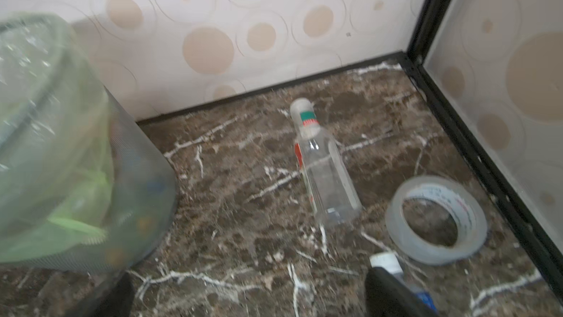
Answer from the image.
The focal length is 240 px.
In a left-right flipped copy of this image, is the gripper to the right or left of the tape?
Right.
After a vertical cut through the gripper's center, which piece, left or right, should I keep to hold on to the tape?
Right.
